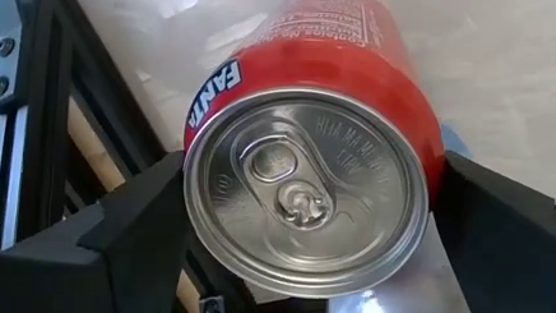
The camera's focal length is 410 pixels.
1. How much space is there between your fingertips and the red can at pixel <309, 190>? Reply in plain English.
I estimate 23 mm.
